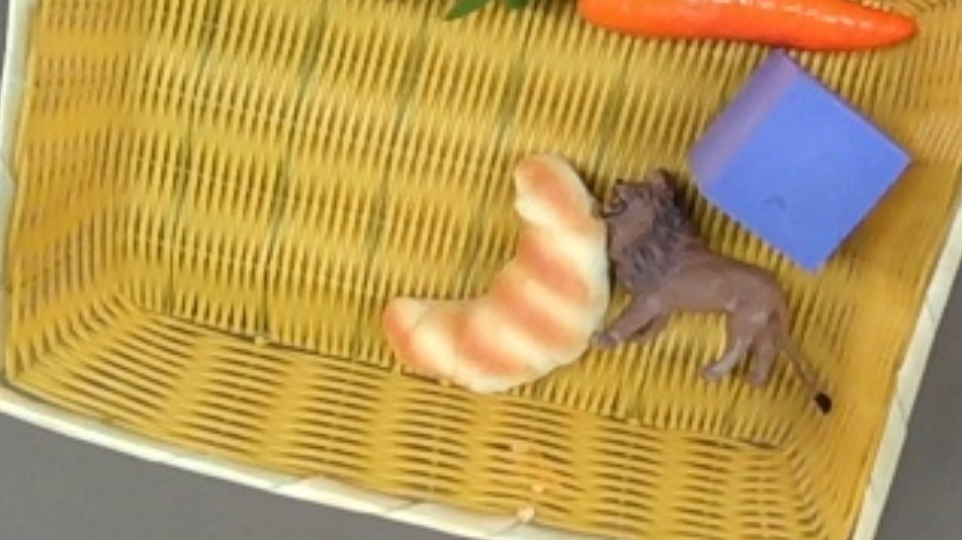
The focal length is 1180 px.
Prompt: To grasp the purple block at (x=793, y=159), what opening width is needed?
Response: I'd estimate 74 millimetres.

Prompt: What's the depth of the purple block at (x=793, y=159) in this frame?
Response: The depth is 462 millimetres.

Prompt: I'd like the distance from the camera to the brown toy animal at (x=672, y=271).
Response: About 506 millimetres from the camera.

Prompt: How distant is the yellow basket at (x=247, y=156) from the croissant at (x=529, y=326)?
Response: Straight line: 148 millimetres.

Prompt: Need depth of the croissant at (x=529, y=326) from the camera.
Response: 506 millimetres.

